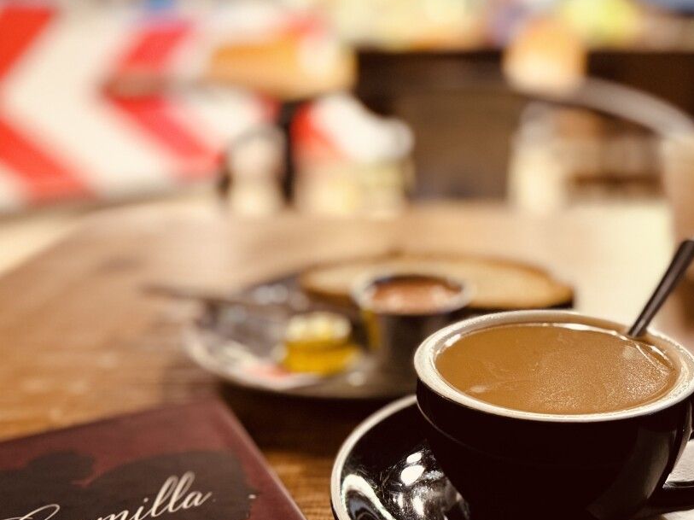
[request] Checking: how far is the black coffee cup at pixel (578, 448) from my camera right now (metres)? Format: JSON
[reply] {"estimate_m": 0.48}
[request] Is the spoon in coffee or is the blurred plate the farther one from the camera? Format: JSON
[reply] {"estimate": "blurred plate"}
